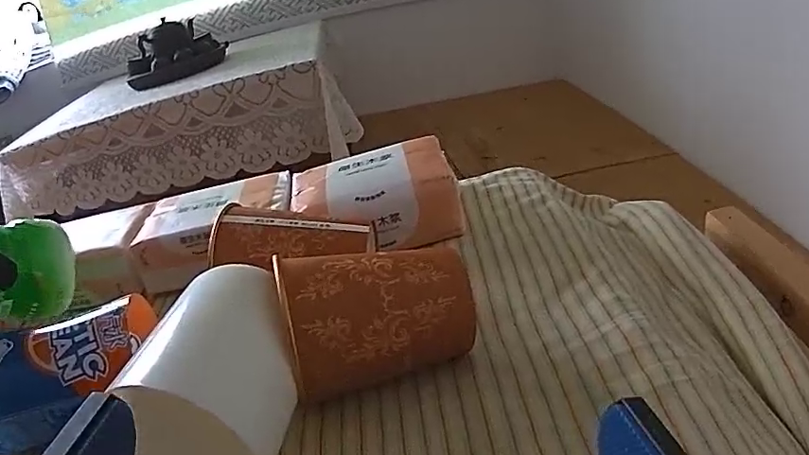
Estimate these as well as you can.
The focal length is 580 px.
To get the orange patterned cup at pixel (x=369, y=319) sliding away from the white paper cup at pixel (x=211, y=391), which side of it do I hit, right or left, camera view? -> Left.
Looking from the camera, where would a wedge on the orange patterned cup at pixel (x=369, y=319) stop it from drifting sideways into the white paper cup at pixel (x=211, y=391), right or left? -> Left.
